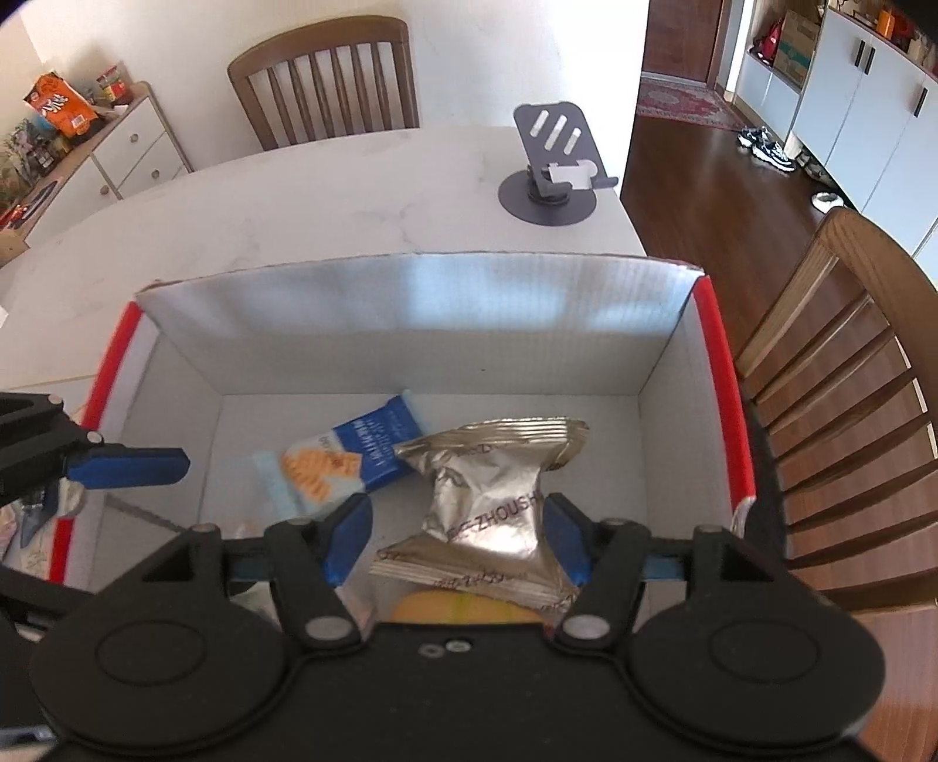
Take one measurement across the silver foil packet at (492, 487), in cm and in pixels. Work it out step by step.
Physical size ~ 7.5 cm
Opposite edges: (471, 594), (506, 419)
Size in the image = sqrt((506 - 471)**2 + (594 - 419)**2) = 178 px
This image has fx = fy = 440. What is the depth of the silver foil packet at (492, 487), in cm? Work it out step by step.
Depth = focal length * physical size / size in the image = 440 * 7.5 / 178 = 18.5 cm
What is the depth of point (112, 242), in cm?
37.1
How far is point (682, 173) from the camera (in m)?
1.376
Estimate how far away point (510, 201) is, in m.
0.319
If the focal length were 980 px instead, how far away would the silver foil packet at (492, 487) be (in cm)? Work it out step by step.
Depth = focal length * physical size / size in the image = 980 * 7.5 / 178 = 41.3 cm
